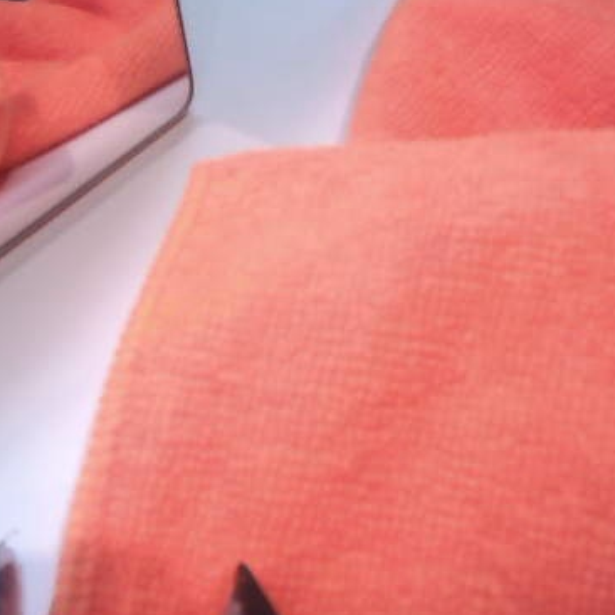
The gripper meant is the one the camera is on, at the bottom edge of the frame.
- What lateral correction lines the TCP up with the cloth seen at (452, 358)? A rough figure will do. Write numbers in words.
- four centimetres to the right
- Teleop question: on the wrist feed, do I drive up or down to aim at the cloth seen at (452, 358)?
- up
